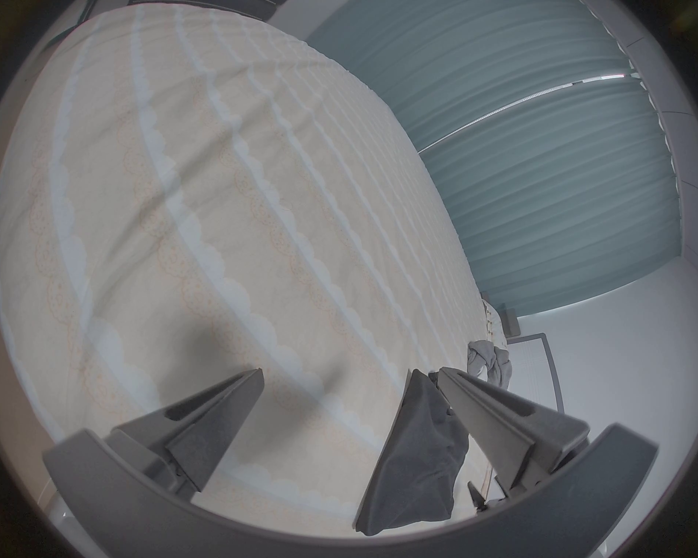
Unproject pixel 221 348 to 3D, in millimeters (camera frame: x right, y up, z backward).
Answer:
(-75, -41, -96)

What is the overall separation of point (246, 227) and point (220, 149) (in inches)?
2.98

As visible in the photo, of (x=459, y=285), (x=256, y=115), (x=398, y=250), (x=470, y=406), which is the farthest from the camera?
(x=459, y=285)

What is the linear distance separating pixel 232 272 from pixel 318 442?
14.0cm

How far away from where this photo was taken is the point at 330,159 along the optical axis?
9.27 inches

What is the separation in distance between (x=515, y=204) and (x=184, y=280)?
1725mm

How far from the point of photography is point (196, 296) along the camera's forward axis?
3.68 inches

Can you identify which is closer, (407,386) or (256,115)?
(256,115)

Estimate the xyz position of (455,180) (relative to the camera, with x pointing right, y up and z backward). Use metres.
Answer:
(0.791, 0.734, -1.210)

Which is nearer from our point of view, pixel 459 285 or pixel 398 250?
pixel 398 250

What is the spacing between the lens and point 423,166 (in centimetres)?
94.0

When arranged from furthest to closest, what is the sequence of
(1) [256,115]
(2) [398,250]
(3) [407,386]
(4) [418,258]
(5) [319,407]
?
(4) [418,258] > (2) [398,250] > (3) [407,386] > (1) [256,115] > (5) [319,407]

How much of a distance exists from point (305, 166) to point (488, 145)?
4.956 ft

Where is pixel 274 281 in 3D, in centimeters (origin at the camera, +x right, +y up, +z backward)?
(-5.5, -0.2, -13.7)

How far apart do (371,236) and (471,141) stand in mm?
1445

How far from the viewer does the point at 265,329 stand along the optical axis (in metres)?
0.121

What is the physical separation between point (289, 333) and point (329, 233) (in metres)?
0.111

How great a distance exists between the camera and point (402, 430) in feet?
0.575

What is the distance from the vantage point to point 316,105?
0.837ft

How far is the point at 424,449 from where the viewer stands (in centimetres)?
18.4

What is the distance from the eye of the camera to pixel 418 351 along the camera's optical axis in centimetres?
27.4

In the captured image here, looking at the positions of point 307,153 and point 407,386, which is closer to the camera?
point 307,153

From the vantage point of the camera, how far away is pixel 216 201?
11.5cm
